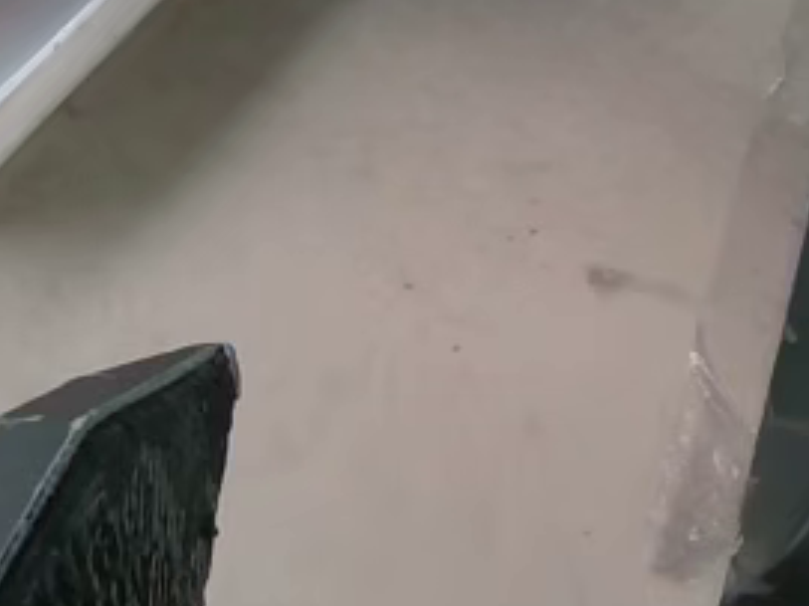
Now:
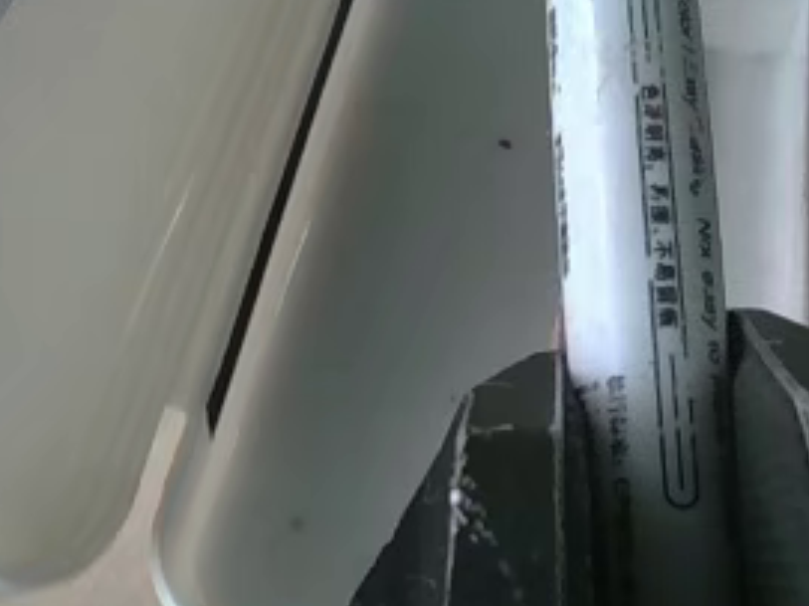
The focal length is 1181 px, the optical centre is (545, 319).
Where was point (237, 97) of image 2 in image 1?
out of view
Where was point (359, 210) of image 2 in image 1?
out of view
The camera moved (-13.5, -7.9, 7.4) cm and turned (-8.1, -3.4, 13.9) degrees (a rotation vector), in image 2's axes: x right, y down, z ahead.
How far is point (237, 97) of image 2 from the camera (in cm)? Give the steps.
Same point in image 1: out of view, so can't triangulate
Depth by eye ~ 17.6 cm
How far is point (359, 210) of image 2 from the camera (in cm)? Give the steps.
Same point in image 1: out of view, so can't triangulate
Depth by eye ~ 18.4 cm
